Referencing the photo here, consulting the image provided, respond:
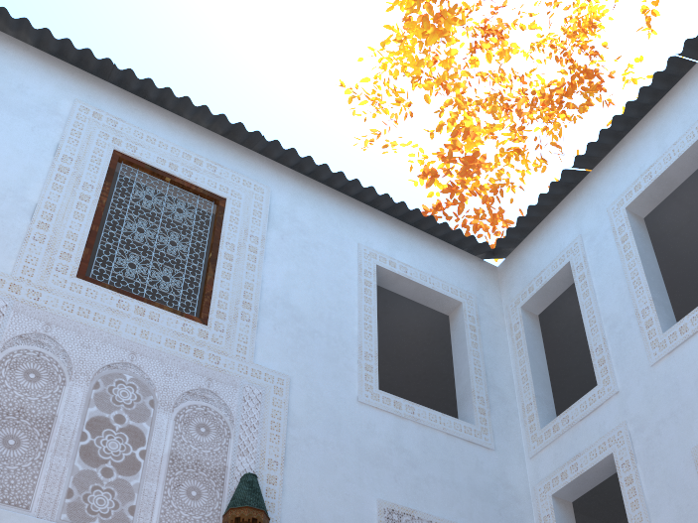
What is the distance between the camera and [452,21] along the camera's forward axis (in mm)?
8822

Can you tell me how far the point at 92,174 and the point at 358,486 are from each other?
2083 millimetres

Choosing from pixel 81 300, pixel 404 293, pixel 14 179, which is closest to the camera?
pixel 81 300

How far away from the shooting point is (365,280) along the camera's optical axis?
519 centimetres

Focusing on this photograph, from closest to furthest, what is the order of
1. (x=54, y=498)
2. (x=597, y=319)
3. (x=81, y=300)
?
(x=54, y=498) < (x=81, y=300) < (x=597, y=319)

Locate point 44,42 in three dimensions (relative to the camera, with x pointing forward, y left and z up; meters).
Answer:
(5.05, 1.67, 1.19)

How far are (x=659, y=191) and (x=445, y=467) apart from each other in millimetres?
1993

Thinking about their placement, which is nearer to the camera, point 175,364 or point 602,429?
point 175,364

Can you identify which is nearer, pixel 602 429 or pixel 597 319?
pixel 602 429

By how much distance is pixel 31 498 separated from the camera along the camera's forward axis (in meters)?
3.26

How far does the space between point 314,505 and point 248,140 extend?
246 cm

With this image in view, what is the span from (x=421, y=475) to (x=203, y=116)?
2483 millimetres

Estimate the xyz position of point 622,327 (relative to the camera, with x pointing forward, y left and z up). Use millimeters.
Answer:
(4625, -1475, -356)

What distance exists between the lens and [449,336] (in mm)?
6591

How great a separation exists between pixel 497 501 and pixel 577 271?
150cm

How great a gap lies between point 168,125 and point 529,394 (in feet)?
8.62

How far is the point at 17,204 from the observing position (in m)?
4.20

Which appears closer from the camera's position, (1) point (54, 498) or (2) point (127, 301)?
(1) point (54, 498)

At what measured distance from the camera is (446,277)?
5667 millimetres

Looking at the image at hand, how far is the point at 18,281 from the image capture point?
390 centimetres

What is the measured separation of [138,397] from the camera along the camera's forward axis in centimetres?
382

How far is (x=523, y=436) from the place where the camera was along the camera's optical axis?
5.01 meters

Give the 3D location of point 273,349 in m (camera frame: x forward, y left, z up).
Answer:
(4.44, 0.38, -0.45)
